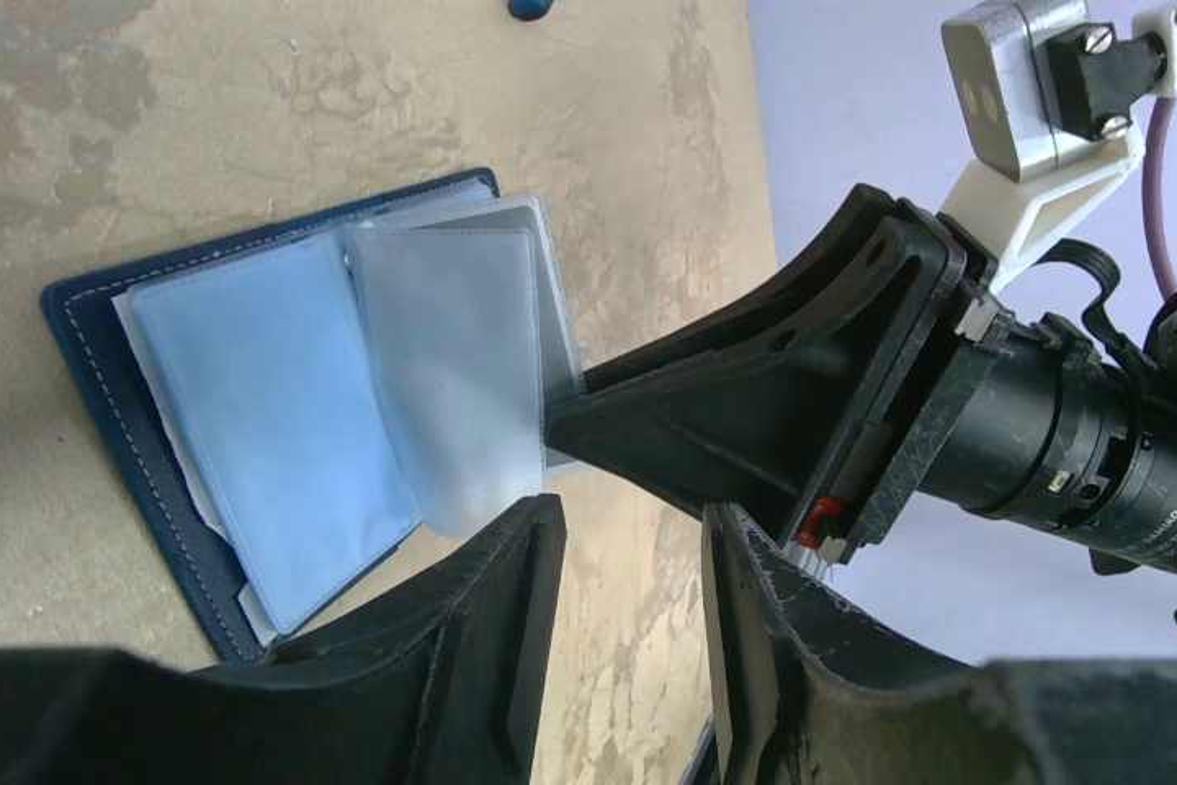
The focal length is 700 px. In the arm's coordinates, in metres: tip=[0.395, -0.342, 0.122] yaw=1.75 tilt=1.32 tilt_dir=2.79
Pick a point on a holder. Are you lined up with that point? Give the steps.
Holder: pixel (260, 426)
Where the gripper would land if it went straight down: (315, 508)
Offset right in the picture ≈ -0.020 m
Offset up in the picture ≈ 0.021 m
Picture right, in the arm's axes = (cos(yaw), sin(yaw)) = (cos(1.75), sin(1.75)) = (-0.178, 0.984)
Picture up, in the arm's axes = (-sin(yaw), cos(yaw)) = (-0.984, -0.178)
Move = offset right × picture right + offset up × picture up = -0.020 × (-0.178, 0.984) + 0.021 × (-0.984, -0.178) = (-0.017, -0.023) m
Goal = tip + move = (0.395, -0.342) + (-0.017, -0.023) = (0.378, -0.365) m
Length of the move = √((-0.017)² + (-0.023)²) = 0.029 m
Lined up (within 0.02 m)? 0.029 ≥ 0.02, so no
